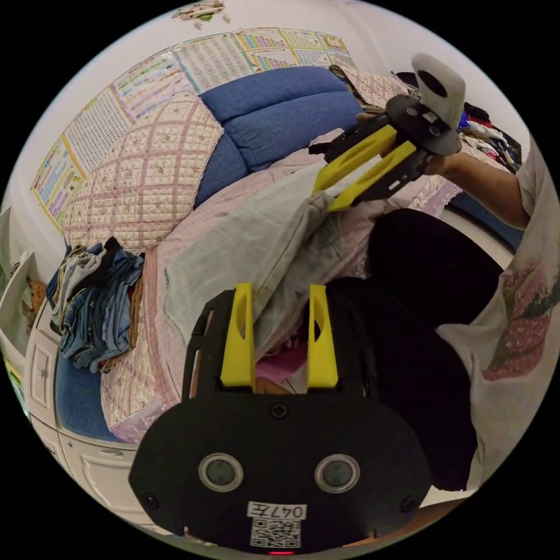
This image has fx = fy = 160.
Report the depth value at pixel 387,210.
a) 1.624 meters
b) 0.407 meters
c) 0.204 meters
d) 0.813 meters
b) 0.407 meters
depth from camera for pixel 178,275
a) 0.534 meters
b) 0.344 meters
a) 0.534 meters
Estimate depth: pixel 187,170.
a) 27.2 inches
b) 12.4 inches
a) 27.2 inches
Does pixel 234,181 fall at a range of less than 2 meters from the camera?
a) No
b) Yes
b) Yes
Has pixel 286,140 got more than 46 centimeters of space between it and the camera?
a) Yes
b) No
a) Yes
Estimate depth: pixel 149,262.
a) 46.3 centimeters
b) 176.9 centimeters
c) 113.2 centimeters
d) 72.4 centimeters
d) 72.4 centimeters
